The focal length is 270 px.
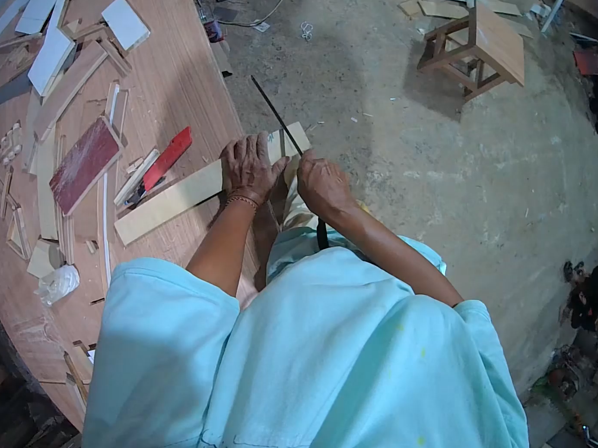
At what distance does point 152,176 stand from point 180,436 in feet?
1.41

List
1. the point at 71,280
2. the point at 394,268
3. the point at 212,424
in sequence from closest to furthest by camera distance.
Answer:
the point at 212,424 < the point at 394,268 < the point at 71,280

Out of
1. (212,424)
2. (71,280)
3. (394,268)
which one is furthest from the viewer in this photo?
(71,280)

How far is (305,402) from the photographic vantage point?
5.16 inches

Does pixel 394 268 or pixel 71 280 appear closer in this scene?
pixel 394 268

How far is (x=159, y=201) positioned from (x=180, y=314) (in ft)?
1.05

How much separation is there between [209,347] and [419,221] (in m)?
1.32

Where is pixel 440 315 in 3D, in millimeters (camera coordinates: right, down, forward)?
(145, 89, 229)

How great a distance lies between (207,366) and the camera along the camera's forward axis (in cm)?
16.2

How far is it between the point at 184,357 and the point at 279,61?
1279 millimetres

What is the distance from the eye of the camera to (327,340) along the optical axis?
0.18 meters

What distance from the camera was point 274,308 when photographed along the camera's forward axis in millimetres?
218

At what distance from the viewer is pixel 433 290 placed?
292mm

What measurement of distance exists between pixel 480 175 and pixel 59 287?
6.124ft

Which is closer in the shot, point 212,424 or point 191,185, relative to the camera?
point 212,424

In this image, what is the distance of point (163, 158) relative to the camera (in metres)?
0.43

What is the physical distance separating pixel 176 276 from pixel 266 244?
0.882 feet

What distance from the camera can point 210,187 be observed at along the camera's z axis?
0.44 meters

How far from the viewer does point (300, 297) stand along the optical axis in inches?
8.93

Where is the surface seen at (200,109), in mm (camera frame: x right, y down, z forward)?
(-175, -212, 429)

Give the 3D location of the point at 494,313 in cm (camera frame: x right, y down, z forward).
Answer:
(148.4, 62.9, 151.1)

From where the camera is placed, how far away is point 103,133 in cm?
38.9
